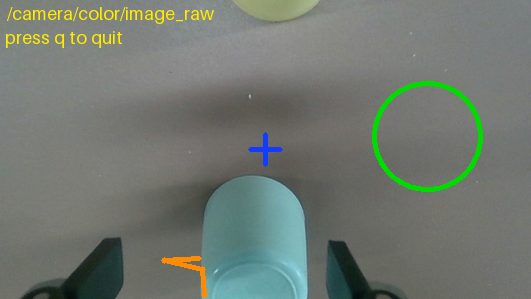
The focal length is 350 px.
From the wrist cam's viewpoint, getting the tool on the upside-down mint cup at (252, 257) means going down.
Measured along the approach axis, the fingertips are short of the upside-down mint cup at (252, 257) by 0.01 m.
